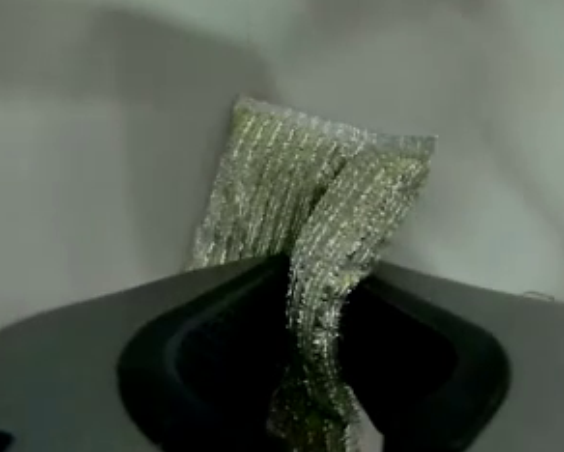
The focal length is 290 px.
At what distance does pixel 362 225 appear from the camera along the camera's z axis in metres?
0.090

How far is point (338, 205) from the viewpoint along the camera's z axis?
0.093 meters

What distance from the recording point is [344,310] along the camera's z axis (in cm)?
9.3

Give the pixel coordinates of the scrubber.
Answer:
(310, 188)

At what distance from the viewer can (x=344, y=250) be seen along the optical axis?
0.299 ft

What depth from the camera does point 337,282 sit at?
0.091 meters

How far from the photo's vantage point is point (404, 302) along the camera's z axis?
73 mm

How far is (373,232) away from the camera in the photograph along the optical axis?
0.089 metres
